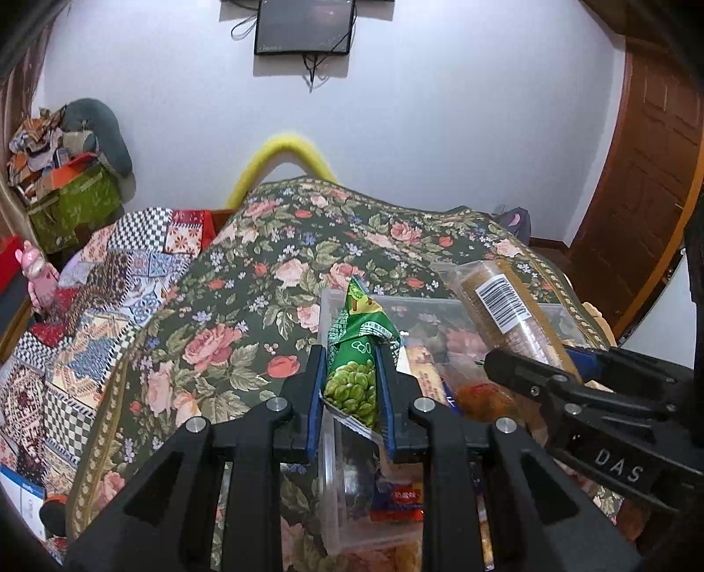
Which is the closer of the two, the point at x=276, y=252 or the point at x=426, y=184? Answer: The point at x=276, y=252.
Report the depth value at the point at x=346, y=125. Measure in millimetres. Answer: 1091 mm.
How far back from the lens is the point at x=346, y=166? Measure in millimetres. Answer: 1229 mm.
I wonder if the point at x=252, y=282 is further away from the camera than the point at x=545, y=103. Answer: Nope.
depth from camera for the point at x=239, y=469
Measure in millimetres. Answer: 50 mm.
